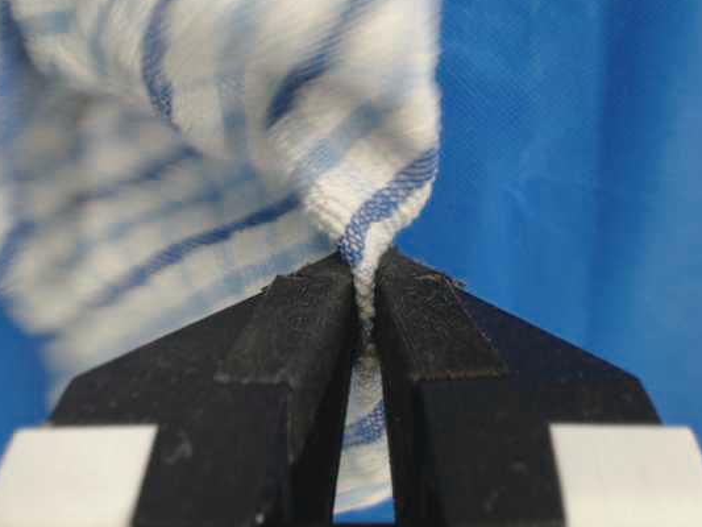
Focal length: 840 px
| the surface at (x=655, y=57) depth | 21.9 cm |
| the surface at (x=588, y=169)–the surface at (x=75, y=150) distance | 13.3 cm |
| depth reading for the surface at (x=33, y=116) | 20.3 cm |
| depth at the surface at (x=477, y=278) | 23.0 cm |
